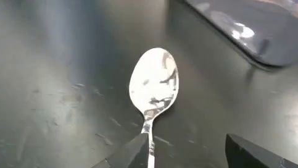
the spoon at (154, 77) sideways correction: 24 millimeters to the left.
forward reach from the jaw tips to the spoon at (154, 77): 51 millimeters.
